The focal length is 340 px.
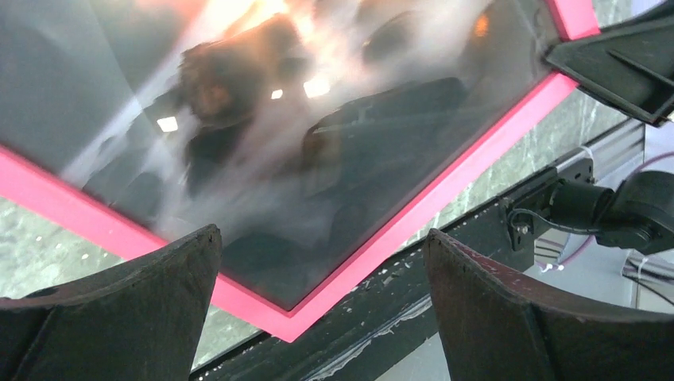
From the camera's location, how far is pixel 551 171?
0.48m

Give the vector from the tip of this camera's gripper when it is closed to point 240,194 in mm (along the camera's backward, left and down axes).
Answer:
(-89, 60, -16)

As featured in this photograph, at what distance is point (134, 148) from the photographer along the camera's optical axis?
0.20 metres

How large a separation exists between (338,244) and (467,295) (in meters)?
0.19

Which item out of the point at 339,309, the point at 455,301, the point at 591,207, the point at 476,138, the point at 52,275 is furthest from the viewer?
the point at 591,207

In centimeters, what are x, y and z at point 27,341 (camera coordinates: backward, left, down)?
(-5.6, 5.1, 2.5)

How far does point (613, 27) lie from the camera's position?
25.1cm

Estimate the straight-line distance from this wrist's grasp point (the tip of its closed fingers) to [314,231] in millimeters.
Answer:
122

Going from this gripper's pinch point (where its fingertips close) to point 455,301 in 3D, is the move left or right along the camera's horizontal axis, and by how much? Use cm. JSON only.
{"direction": "right", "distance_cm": 4.4}

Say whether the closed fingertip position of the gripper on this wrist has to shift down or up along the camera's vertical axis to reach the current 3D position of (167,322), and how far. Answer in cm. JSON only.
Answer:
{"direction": "down", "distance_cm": 2.1}

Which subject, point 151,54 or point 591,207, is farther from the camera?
point 591,207

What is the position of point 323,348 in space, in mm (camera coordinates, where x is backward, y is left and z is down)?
(-330, 12, 150)

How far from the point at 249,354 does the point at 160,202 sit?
0.510 feet

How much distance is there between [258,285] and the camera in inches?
10.40

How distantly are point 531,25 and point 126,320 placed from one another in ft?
0.91

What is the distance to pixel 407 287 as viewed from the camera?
0.37 meters

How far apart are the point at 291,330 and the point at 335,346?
77 millimetres

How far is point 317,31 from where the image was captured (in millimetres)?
209

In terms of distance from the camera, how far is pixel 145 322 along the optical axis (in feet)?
0.29

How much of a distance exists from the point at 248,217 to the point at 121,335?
168 mm

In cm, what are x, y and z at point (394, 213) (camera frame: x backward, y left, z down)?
(-28.3, -4.8, 1.7)

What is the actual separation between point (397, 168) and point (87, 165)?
0.20 metres

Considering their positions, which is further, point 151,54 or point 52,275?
point 52,275

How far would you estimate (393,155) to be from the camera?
260mm

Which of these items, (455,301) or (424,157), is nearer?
(455,301)

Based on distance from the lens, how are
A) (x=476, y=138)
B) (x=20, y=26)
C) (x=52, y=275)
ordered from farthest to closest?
(x=476, y=138) > (x=52, y=275) > (x=20, y=26)

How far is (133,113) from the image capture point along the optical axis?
7.77 inches
